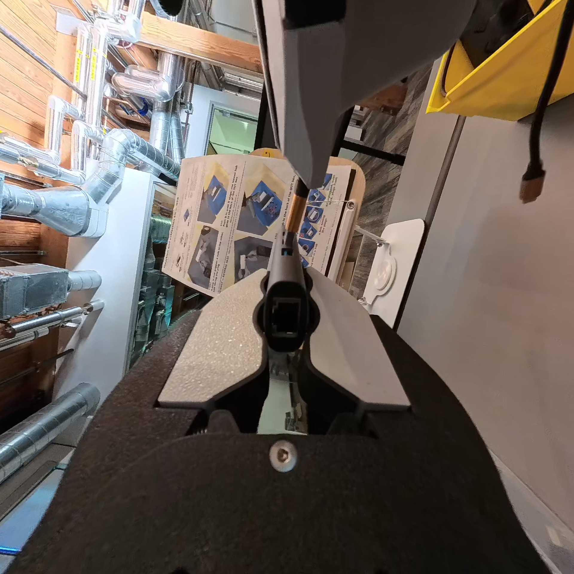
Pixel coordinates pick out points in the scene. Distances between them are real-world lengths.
**Question:** how far between point 99,82 and point 469,216
**Answer:** 3.21m

**Question:** Does point 2,52 appear closer to the camera than point 277,361 in this picture?
**Answer:** Yep

**Question:** Say the depth of point 395,29.
**Answer:** 0.07m

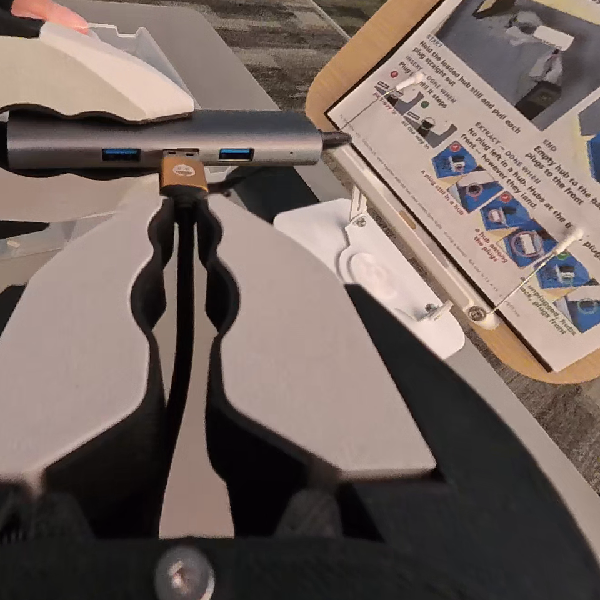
**Question:** how far between point 110,105 and point 215,158
**Answer:** 0.04m

**Question:** Does point 502,388 appear closer to the camera than point 110,105 in this picture?
**Answer:** Nope

**Question:** Say the depth of point 215,158.
**Answer:** 0.17m

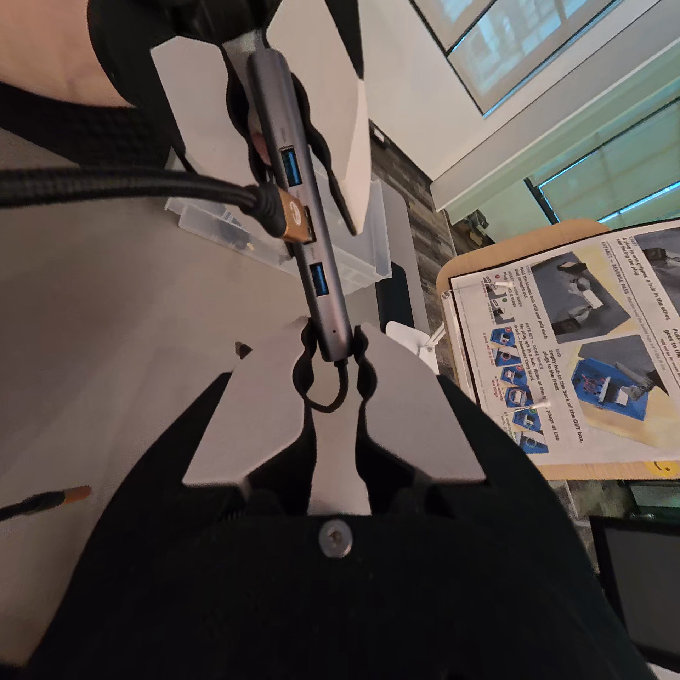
**Question:** how far between point 136,75 and point 363,357
**Answer:** 0.14m

**Question:** Does point 363,357 appear closer to the camera than point 336,476 in this picture?
**Answer:** Yep

**Question:** Say the depth of point 441,110.
**Answer:** 2.66m

